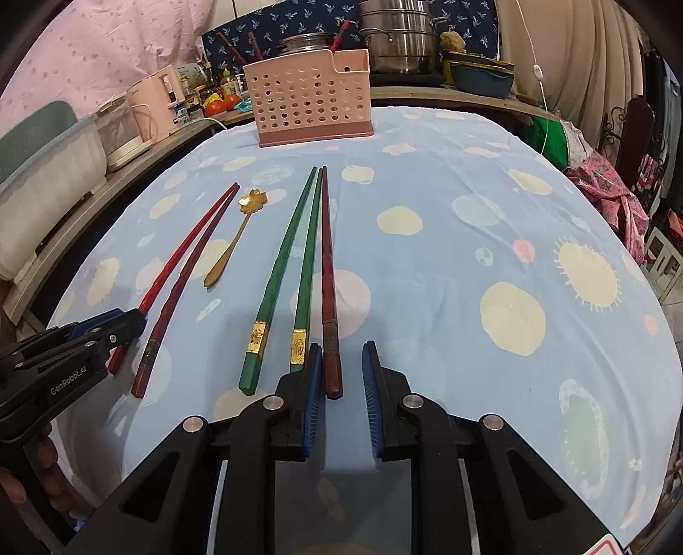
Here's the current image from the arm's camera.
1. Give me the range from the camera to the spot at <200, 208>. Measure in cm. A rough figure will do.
25 cm
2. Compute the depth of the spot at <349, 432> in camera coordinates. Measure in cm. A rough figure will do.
10 cm
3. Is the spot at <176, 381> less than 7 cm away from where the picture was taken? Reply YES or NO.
NO
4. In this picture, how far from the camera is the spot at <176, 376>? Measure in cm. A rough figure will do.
12 cm
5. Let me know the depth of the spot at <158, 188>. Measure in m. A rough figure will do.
0.34 m
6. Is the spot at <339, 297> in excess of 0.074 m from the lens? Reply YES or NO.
YES
